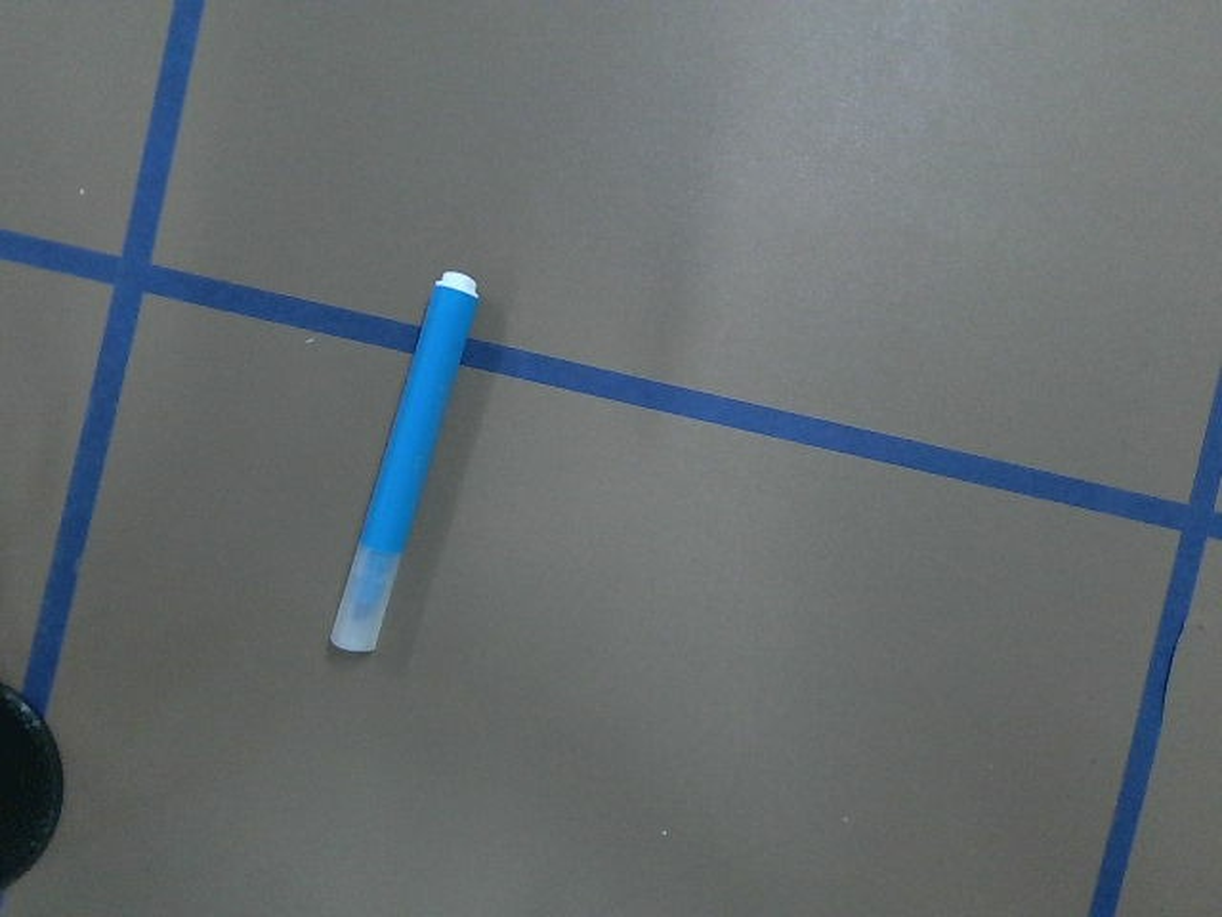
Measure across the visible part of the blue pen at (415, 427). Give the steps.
Actual size ≈ 13.5 cm
Opposite edges: (350, 651), (461, 274)
Apparent size = √((461 - 350)² + (651 - 274)²) = 393 px
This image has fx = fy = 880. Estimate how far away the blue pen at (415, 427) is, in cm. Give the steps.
Distance = focal length × actual size / apparent size = 880 × 13.5 / 393 = 30.2 cm
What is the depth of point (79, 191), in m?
0.304
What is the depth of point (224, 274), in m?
0.307
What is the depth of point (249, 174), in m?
0.307
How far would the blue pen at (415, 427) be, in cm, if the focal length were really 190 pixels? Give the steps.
Distance = focal length × actual size / apparent size = 190 × 13.5 / 393 = 6.5 cm
